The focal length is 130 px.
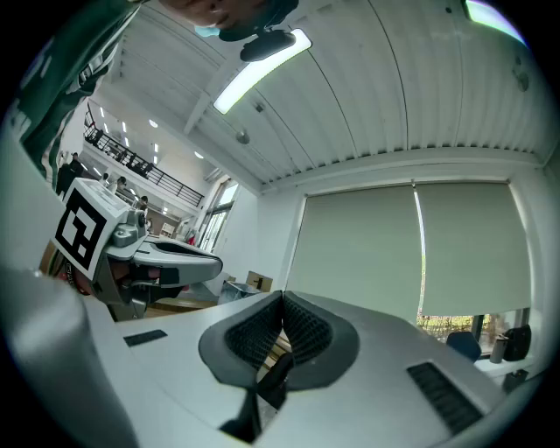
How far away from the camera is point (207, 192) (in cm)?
706.7

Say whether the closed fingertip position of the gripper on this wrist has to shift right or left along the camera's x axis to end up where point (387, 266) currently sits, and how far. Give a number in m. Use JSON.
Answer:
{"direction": "right", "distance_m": 1.249}

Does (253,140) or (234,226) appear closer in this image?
(253,140)

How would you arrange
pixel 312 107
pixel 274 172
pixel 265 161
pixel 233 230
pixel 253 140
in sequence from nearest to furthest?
pixel 312 107, pixel 253 140, pixel 265 161, pixel 274 172, pixel 233 230

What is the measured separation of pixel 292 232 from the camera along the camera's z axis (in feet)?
7.20

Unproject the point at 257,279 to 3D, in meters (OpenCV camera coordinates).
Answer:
(-0.394, 0.898, 1.982)

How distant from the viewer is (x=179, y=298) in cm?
172.0

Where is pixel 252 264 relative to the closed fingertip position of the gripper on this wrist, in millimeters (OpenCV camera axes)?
(-548, 716, 2232)

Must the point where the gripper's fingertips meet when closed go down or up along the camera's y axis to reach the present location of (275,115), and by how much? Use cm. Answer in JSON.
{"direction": "up", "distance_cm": 152.3}

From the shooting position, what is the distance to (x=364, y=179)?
5.836 ft

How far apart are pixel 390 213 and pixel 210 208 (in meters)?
6.94

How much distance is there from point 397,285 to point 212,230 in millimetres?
5770

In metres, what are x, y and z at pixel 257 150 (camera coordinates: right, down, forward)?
(-0.448, -1.317, 2.184)

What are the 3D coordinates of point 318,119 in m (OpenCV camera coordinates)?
(0.463, -1.354, 1.435)

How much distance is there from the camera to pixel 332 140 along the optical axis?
5.483 ft

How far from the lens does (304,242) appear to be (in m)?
2.14

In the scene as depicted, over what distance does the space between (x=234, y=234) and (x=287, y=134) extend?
2500mm

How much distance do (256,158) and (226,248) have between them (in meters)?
2.22

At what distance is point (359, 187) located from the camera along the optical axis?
190.6cm

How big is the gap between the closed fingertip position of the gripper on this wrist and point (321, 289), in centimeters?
184.3

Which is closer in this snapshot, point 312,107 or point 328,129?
point 312,107

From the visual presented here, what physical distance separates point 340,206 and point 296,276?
4.368ft

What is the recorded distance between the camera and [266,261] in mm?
2180

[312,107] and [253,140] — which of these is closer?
[312,107]

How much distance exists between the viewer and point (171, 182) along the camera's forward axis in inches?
227.10

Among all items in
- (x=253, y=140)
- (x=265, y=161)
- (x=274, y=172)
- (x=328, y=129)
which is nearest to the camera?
(x=328, y=129)

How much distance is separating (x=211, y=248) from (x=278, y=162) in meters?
3.80
